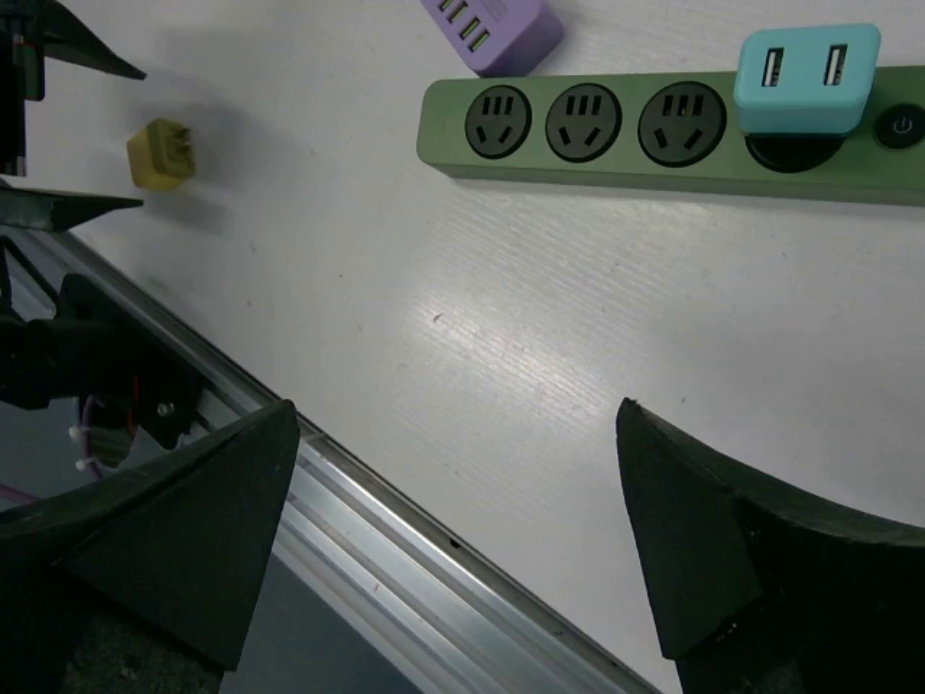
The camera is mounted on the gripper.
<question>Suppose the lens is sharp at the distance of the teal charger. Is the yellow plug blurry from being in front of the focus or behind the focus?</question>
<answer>Behind the focus</answer>
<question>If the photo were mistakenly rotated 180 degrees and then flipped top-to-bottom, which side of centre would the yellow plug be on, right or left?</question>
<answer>Right</answer>
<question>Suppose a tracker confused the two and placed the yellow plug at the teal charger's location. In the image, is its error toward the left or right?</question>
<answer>Right</answer>
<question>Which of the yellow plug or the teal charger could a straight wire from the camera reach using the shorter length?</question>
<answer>The teal charger</answer>
